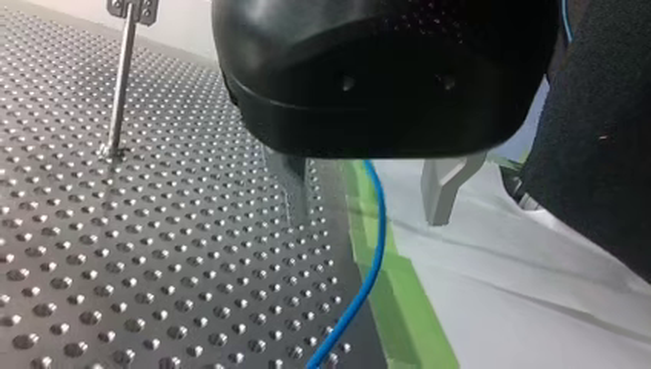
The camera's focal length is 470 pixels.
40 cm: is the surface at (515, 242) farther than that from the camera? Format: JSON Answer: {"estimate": true}
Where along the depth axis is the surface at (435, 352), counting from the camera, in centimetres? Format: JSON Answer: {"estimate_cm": 28.4}
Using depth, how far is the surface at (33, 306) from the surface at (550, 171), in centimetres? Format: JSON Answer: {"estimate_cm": 68.7}
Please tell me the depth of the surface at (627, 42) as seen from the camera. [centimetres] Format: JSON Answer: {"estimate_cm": 60.9}
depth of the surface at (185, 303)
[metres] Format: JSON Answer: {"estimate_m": 0.251}
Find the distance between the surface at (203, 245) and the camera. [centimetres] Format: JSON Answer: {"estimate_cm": 30.4}
